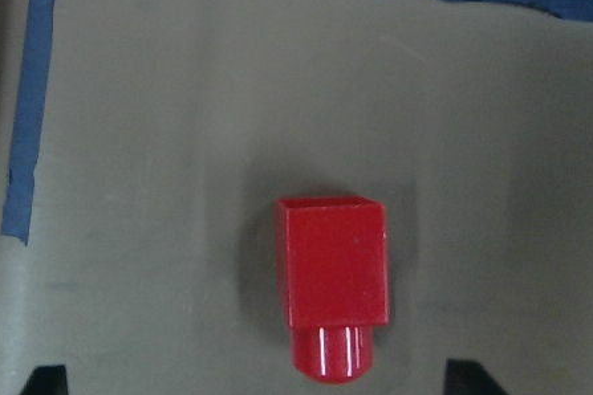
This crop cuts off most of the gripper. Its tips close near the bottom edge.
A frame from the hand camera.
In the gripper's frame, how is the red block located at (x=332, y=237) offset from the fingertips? 0.026 meters right, then 0.029 meters up, then 0.032 meters forward
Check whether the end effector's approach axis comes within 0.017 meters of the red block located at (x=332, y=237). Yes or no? no
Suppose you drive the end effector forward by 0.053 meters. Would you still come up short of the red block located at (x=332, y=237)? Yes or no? no
